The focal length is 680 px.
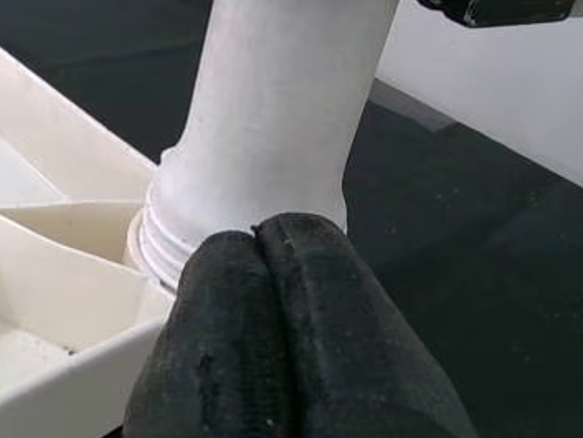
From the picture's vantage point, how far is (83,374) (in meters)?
0.120

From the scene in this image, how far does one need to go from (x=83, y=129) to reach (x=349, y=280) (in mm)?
149

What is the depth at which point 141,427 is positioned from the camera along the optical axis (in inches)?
2.44

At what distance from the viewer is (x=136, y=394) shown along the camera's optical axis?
2.70 inches

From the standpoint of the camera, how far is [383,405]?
0.060 meters

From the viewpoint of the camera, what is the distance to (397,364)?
64 mm

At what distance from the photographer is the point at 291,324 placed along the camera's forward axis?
0.070 m

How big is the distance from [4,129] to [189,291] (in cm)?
18.8

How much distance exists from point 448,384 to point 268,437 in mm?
20

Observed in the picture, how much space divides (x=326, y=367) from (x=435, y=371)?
1.1 cm

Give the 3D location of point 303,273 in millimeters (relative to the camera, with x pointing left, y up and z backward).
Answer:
(-1, -6, -75)

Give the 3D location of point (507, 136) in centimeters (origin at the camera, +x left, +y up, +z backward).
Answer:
(-11.5, 4.5, -37.2)

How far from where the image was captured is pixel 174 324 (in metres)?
0.073

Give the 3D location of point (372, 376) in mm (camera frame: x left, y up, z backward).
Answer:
(-7, -14, -62)

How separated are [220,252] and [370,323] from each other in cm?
2.3

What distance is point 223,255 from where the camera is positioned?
8.2 cm

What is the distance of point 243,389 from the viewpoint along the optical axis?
61mm
